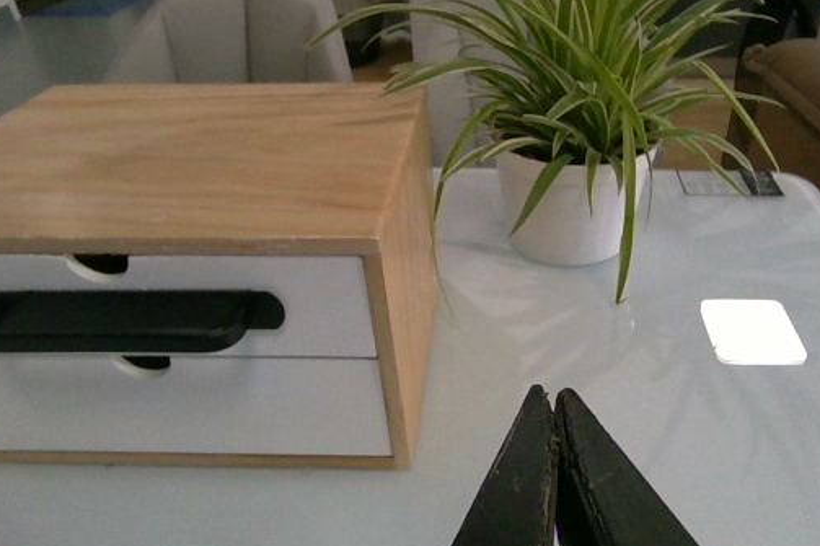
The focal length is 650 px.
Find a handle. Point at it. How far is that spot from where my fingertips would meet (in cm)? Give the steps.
Where the fingertips would meet: at (550, 411), depth ≈ 10.0 cm
Handle: at (26, 321), depth ≈ 38.1 cm
Forward = object depth - fingertip depth = 38.1 - 10.0 = 28.1 cm
Right of the fingertips ≈ -28.8 cm
Down from the fingertips ≈ 1.1 cm
Distance = √(forward² + right² + down²) = √(28.1² + (-28.8)² + 1.1²) = 40.3 cm
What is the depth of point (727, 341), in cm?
62.5
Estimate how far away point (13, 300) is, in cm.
39.2
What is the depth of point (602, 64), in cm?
57.0
